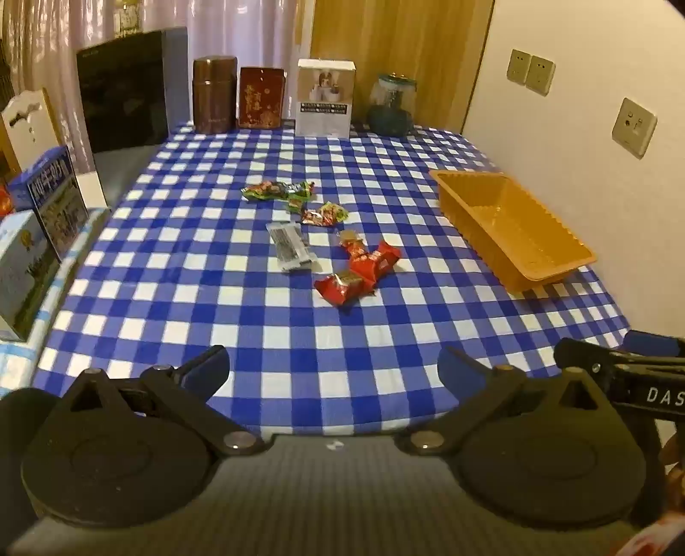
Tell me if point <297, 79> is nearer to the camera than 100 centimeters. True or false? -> true
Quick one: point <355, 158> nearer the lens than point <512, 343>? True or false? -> false
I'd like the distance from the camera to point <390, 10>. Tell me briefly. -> Around 61.0 centimeters.
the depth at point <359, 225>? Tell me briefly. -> I'd estimate 47.7 centimeters.
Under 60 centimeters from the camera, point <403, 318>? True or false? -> true
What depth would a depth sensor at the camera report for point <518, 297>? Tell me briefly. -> About 39.5 centimeters from the camera.
